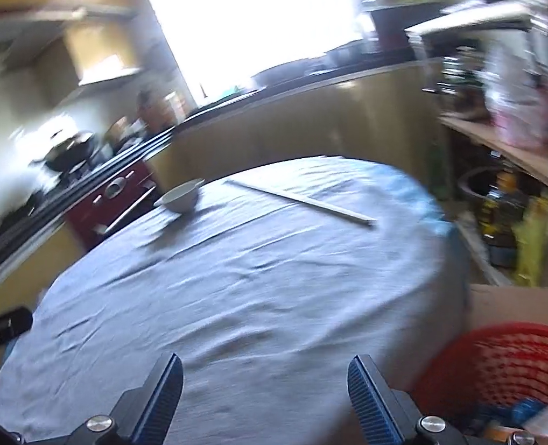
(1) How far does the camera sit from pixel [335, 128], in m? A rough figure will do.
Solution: 1.6 m
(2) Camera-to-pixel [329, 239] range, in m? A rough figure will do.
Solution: 0.5 m
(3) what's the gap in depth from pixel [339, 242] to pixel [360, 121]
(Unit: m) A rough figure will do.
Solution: 1.1 m
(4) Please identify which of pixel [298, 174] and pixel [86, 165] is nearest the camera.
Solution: pixel [298, 174]
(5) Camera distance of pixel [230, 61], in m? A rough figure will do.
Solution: 2.1 m
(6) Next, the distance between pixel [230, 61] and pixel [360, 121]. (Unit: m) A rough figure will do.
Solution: 1.1 m
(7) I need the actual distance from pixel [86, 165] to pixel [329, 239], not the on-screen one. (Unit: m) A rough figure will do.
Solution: 1.3 m
